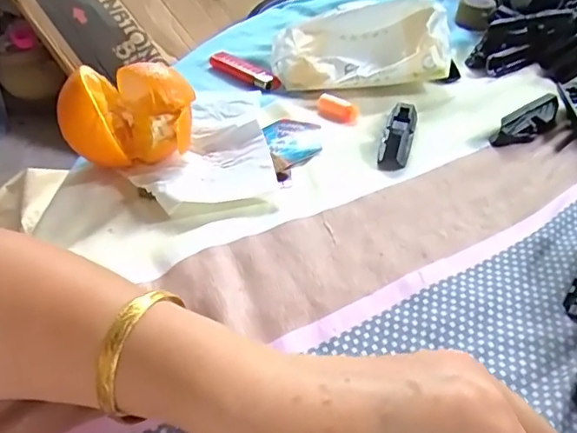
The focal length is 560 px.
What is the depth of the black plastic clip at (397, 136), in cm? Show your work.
Endpoints: (407, 103), (388, 171)
Physical size ≈ 5.1 cm
Size in the image = sqrt((407 - 388)^2 + (171 - 103)^2) = 71 px
Depth = focal length * physical size / size in the image = 560 * 5.1 / 71 = 40.2 cm
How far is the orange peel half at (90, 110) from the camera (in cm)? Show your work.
Endpoints: (82, 65), (103, 166)
Physical size ≈ 7.1 cm
Size in the image = sqrt((103 - 82)^2 + (166 - 65)^2) = 103 px
Depth = focal length * physical size / size in the image = 560 * 7.1 / 103 = 38.6 cm
